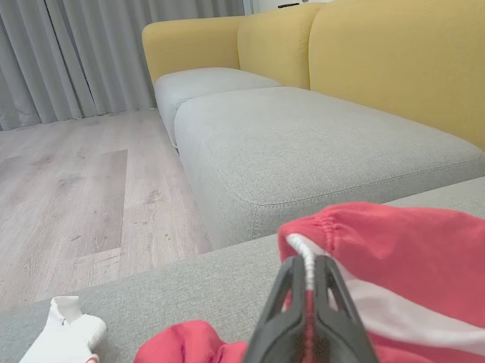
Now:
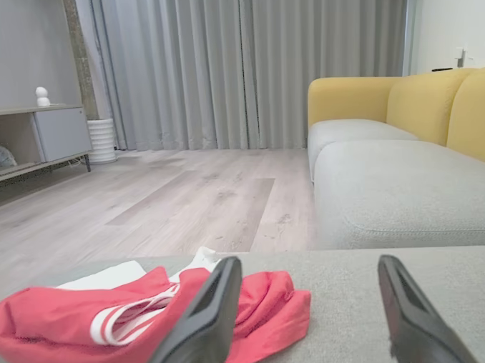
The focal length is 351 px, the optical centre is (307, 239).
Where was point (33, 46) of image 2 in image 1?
out of view
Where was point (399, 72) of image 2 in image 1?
[241, 10]
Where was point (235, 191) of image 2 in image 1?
[80, 173]
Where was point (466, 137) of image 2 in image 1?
[329, 78]
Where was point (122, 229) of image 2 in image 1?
out of view
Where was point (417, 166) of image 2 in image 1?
[293, 117]
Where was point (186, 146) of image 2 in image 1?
out of view
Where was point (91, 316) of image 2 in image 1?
out of view
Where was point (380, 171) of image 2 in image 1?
[257, 129]
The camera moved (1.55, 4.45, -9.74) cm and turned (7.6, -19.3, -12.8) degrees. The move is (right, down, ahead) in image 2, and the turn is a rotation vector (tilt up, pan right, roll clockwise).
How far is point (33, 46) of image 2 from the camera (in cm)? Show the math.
In image 1: out of view, so can't triangulate
Depth ~ 251.6 cm
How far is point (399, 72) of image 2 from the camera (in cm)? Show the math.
In image 1: (241, 10)
Lens distortion: too large to triangulate
Depth ~ 346.5 cm
